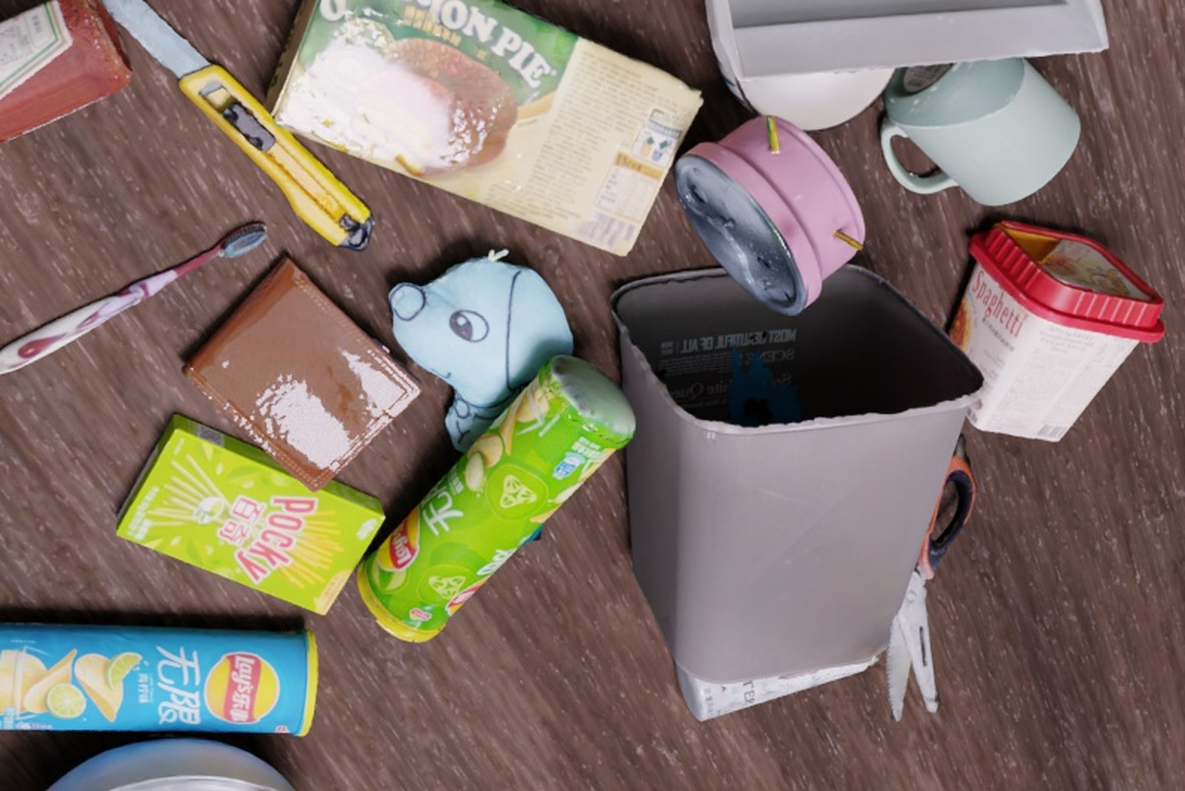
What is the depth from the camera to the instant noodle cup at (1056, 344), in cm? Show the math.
Edges: (1052, 228), (1052, 441)
Physical size across the view ≈ 15.0 cm
Size in pixels = 441 - 228 = 213 px
Focal length ≈ 1370 px
Distance = focal length × physical size / size in pixels = 1370 × 15.0 / 213 = 96.5 cm
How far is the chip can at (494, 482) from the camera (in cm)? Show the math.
Edges: (610, 379), (375, 619)
Physical size across the view ≈ 21.8 cm
Size in pixels = √((610 - 375)² + (619 - 379)²) = 336 px
Distance = focal length × physical size / size in pixels = 1370 × 21.8 / 336 = 88.9 cm
